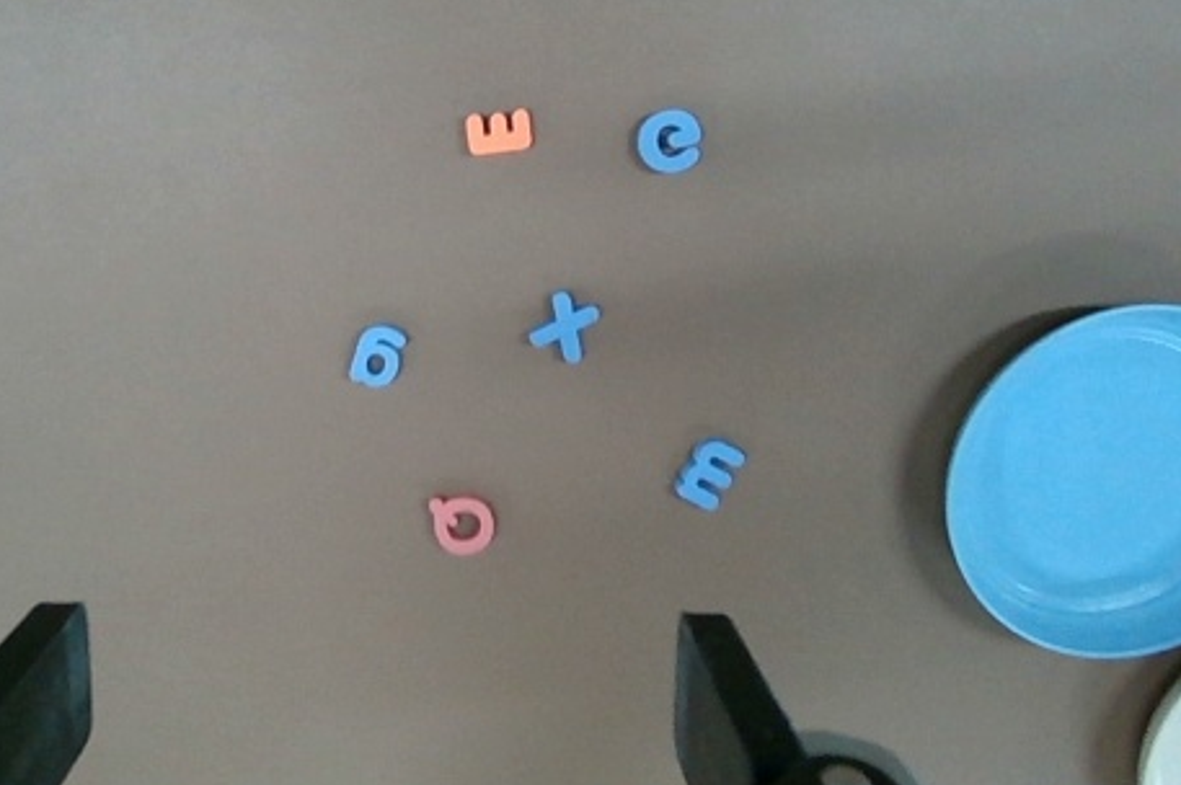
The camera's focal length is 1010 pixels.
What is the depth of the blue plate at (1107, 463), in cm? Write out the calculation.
Real size: about 19.5 cm
Edge pixels: (1106, 311), (1106, 657)
Apparent size = 657 - 311 = 346 px
Depth = focal length * real size / apparent size = 1010 * 19.5 / 346 = 56.9 cm
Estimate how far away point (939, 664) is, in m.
0.572
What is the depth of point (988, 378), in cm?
54.2
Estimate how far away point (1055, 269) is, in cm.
53.2
